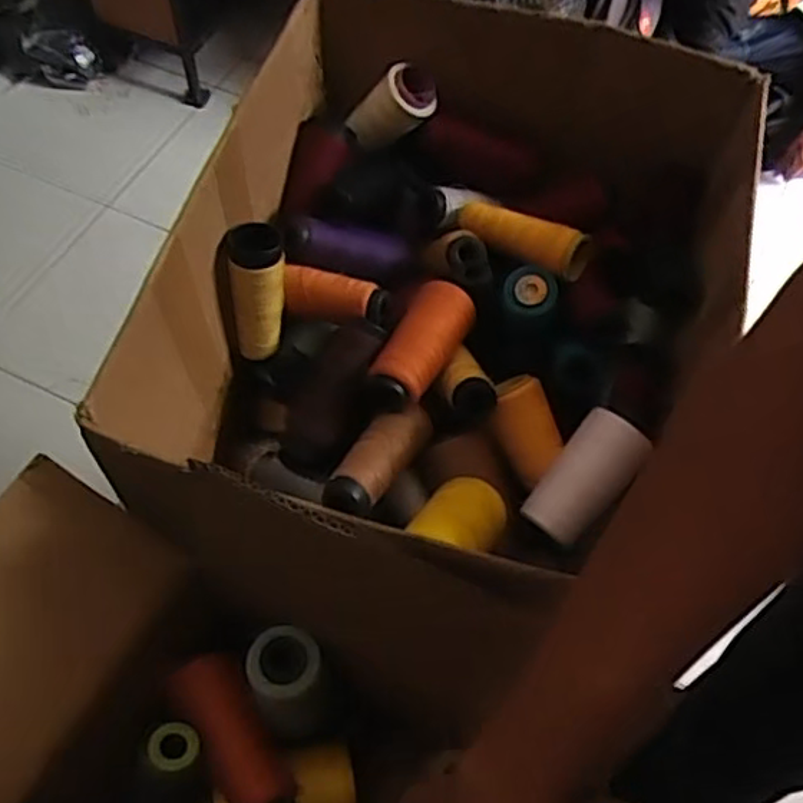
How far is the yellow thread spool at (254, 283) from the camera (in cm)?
62.2
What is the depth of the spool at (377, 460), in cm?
58.9
